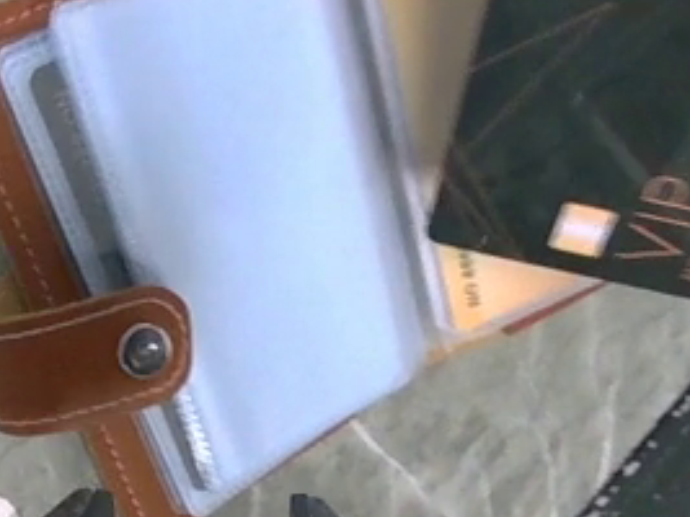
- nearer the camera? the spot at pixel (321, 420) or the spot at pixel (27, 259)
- The spot at pixel (27, 259).
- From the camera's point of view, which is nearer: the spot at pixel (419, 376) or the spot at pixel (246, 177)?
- The spot at pixel (246, 177).
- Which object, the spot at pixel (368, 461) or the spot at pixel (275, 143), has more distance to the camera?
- The spot at pixel (368, 461).
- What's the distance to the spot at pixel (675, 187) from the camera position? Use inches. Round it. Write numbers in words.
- Seven inches.
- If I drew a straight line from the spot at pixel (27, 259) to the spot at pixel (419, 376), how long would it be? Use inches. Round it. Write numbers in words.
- Four inches.
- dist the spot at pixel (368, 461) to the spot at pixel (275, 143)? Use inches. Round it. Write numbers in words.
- Three inches.
